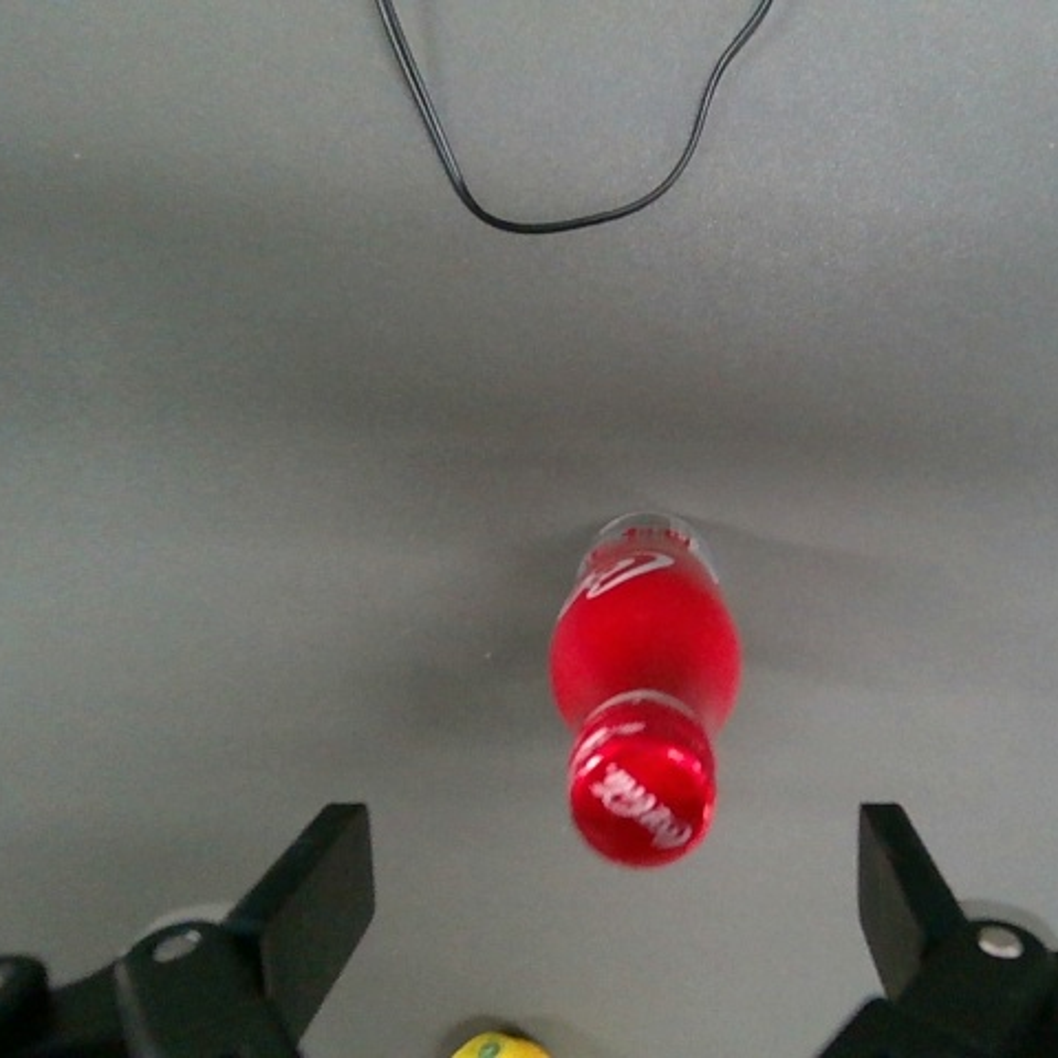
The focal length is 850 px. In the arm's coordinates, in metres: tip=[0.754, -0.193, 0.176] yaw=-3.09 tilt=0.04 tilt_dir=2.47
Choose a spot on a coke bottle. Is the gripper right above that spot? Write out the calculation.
Coke bottle: at (644, 706)
Where the gripper would land: (605, 817)
Gap right in the picture ~ 0.008 m
Gap up in the picture ~ 0.019 m
Picture right, in the arm's axes = (cos(yaw), sin(yaw)) = (cos(-3.09), sin(-3.09)) = (-0.999, -0.052)
Picture up, in the arm's axes = (-sin(yaw), cos(yaw)) = (0.052, -0.999)
Move = gap right * picture right + gap up * picture up = 0.008 * (-0.999, -0.052) + 0.019 * (0.052, -0.999) = (-0.007, -0.019) m
New position = tip + move = (0.754, -0.193) + (-0.007, -0.019) = (0.747, -0.212) m
Distance to move = sqrt((-0.007)**2 + (-0.019)**2) = 0.02025 m
Lined up (within 0.02 m)? 0.02025 >= 0.02, so no
